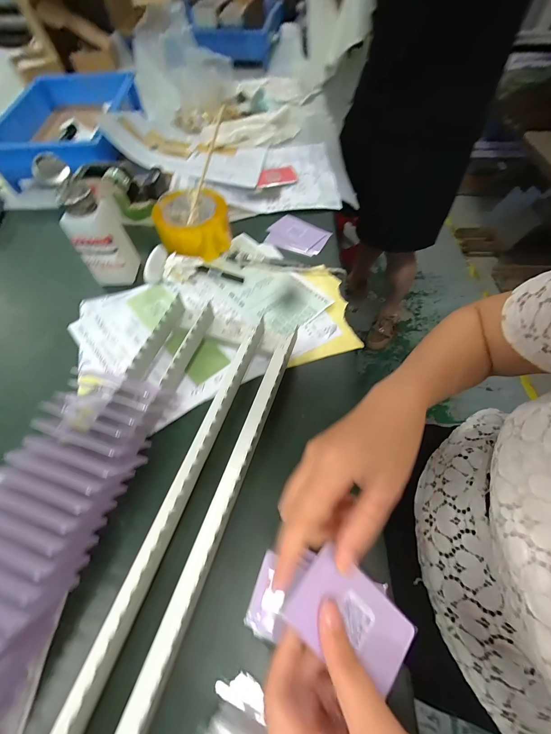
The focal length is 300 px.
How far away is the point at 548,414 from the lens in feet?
0.696

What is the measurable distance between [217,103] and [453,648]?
1.004 meters

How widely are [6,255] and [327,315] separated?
54.5 centimetres

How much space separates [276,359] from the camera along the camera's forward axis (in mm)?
362

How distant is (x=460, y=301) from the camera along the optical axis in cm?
130.7

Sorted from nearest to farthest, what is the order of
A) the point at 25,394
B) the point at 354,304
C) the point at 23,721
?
1. the point at 23,721
2. the point at 25,394
3. the point at 354,304

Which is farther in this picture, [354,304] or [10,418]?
[354,304]

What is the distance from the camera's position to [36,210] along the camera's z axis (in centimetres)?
54.2

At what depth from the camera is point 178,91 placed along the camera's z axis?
2.023 ft

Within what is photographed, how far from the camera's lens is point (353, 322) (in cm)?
130.3

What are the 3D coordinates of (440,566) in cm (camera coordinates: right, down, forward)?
(18.3, 22.2, 33.2)

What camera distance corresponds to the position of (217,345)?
1.258 feet

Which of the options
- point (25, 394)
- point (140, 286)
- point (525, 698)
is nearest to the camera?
point (525, 698)

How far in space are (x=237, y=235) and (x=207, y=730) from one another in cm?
54.6

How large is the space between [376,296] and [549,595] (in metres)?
1.270

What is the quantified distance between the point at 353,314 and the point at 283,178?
2.720ft

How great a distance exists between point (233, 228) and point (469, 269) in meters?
1.313

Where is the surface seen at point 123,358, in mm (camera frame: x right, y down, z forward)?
(-191, -10, 376)

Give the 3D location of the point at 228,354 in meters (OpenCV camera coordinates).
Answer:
(-0.059, -0.016, 0.377)

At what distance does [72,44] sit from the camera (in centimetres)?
73.1

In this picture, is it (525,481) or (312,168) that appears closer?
(525,481)

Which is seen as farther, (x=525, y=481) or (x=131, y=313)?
(x=131, y=313)

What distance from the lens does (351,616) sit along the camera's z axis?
0.652 feet
